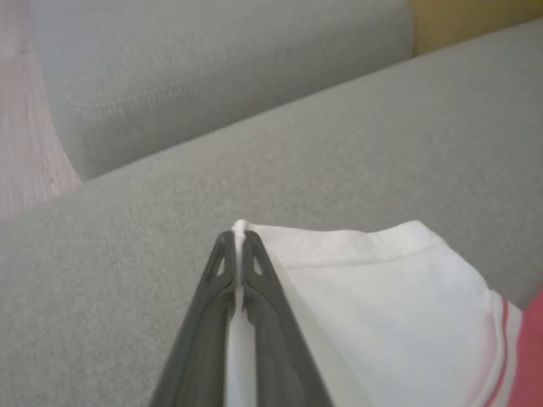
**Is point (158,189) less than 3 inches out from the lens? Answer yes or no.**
No.

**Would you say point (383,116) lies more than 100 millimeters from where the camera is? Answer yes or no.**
Yes.

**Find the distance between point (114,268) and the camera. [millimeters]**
160

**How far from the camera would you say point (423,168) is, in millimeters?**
206

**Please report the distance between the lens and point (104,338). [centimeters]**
13.7

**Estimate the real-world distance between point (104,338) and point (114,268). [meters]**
0.042

